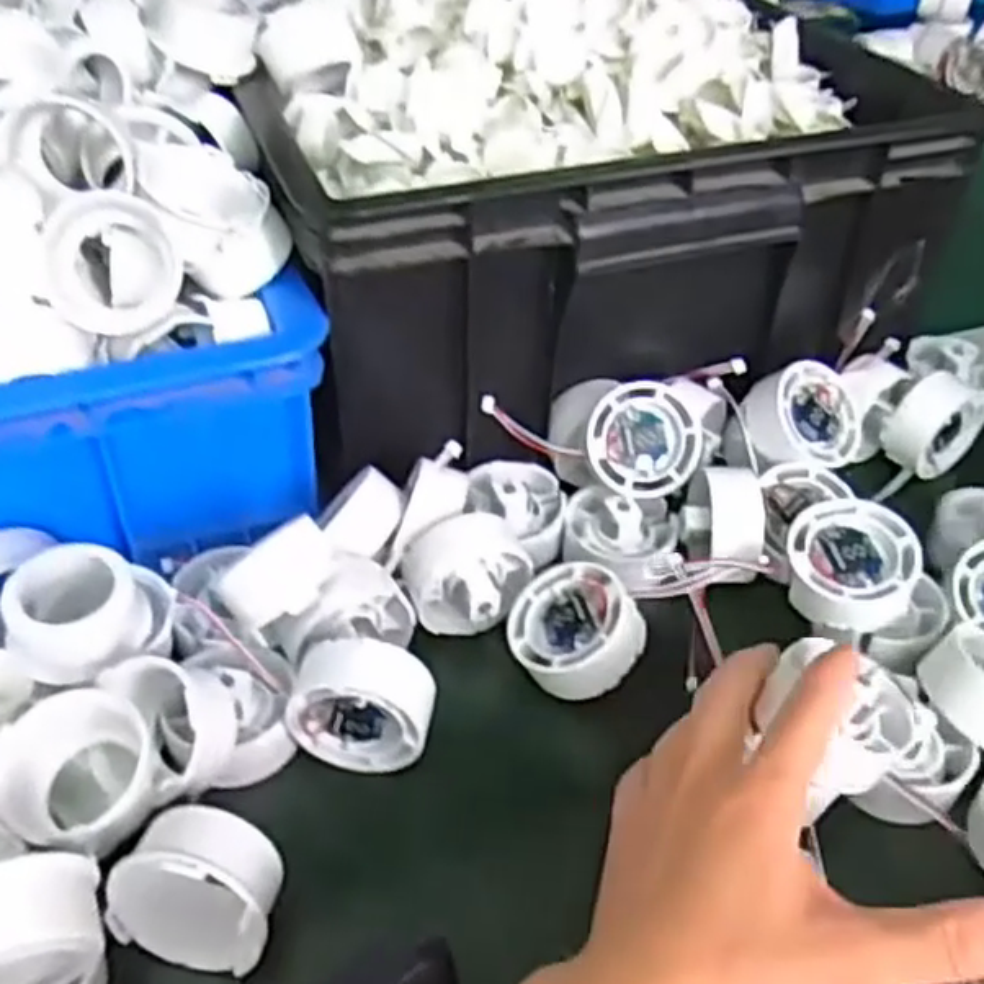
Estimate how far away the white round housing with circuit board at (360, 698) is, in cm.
39.9
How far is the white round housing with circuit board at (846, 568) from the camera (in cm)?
44.1
